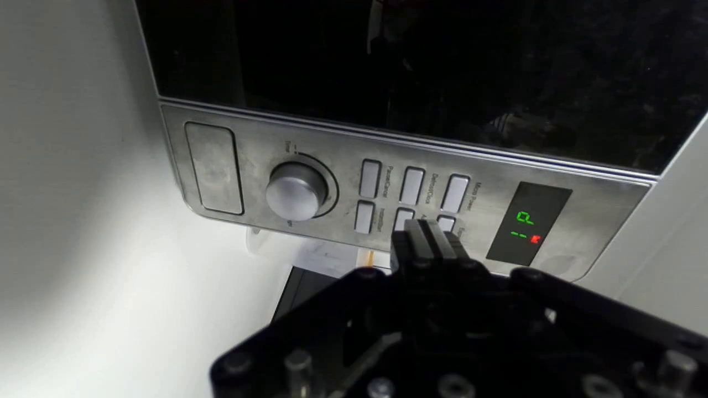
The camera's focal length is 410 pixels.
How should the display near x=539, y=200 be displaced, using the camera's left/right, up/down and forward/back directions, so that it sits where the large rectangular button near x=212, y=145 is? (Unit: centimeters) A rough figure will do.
left 16 centimeters, up 3 centimeters, forward 2 centimeters
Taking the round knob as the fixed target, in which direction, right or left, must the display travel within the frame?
left
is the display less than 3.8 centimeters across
yes
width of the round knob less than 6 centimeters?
yes
